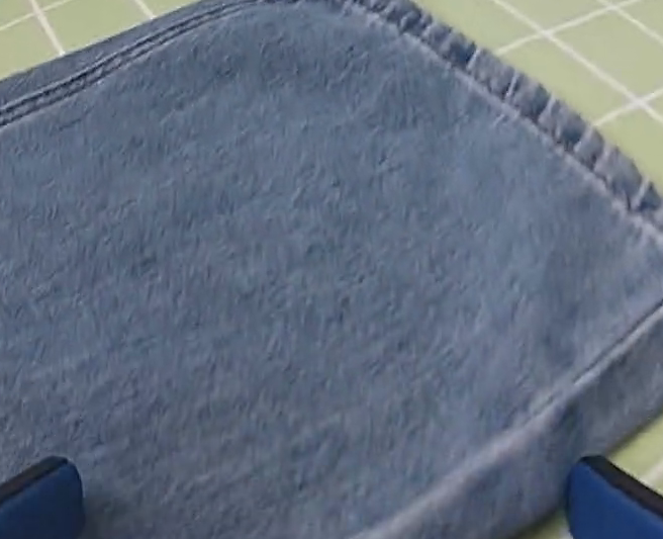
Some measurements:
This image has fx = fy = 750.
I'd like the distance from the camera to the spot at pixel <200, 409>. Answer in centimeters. I'd say 16.8 cm.
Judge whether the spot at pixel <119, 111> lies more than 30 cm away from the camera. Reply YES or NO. NO
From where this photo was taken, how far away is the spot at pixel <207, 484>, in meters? Depth: 0.156 m.
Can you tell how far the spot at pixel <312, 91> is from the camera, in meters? Depth: 0.240 m.
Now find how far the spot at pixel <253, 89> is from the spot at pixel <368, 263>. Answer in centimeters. Approximately 8.4 cm.
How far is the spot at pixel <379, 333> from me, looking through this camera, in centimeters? The depth is 17.9 cm.
